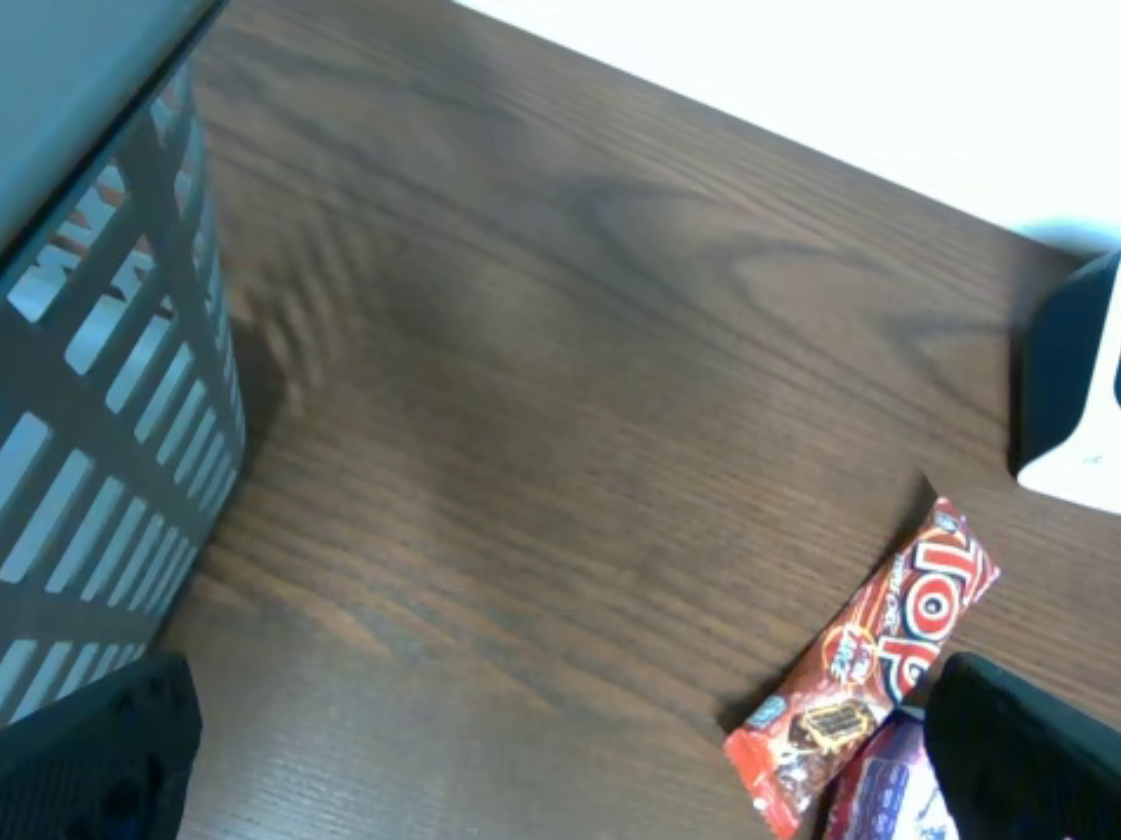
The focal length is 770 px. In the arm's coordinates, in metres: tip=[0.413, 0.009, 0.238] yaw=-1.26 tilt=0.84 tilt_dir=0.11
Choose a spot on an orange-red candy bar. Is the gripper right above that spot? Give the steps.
Orange-red candy bar: pixel (794, 744)
Going straight down, the gripper lands at: (424, 707)
Gap right in the image ≈ 0.156 m
Gap up in the image ≈ -0.013 m
Image right, in the arm's axes = (cos(yaw), sin(yaw)) = (cos(-1.26), sin(-1.26)) = (0.306, -0.952)
Image up, in the arm's axes = (-sin(yaw), cos(yaw)) = (0.952, 0.306)
Move = gap right · image right + gap up · image up = 0.156 · (0.306, -0.952) + (-0.013) · (0.952, 0.306) = (0.035, -0.152) m
Target = tip + move = (0.413, 0.009) + (0.035, -0.152) = (0.448, -0.143) m
Distance to move = √(0.035² + (-0.152)²) = 0.156 m
Lined up (within 0.02 m)? 0.156 ≥ 0.02, so no
